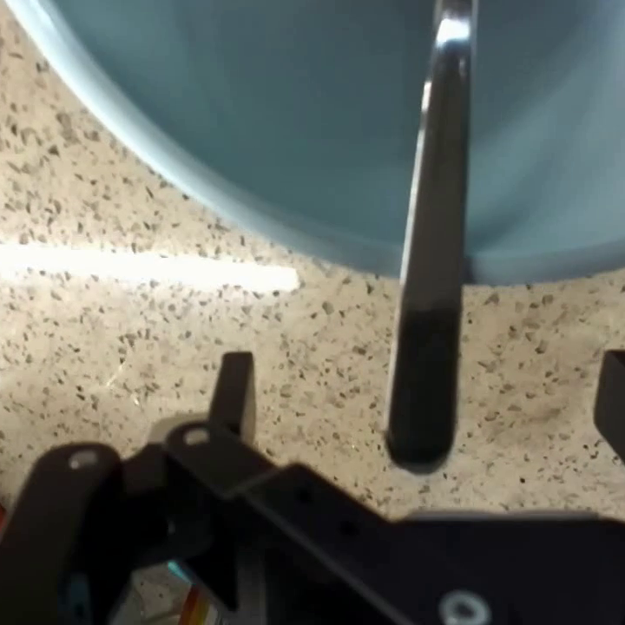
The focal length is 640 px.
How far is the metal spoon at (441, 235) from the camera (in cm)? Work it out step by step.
Actual size ≈ 1.1 cm
Edge pixels: (406, 233), (465, 238)
Size in pixels = √((465 - 406)² + (238 - 233)²) = 59 px
Distance = focal length × actual size / size in pixels = 640 × 1.1 / 59 = 11.9 cm
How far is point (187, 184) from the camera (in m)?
0.12
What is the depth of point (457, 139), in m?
0.12
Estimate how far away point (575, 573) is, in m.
0.09
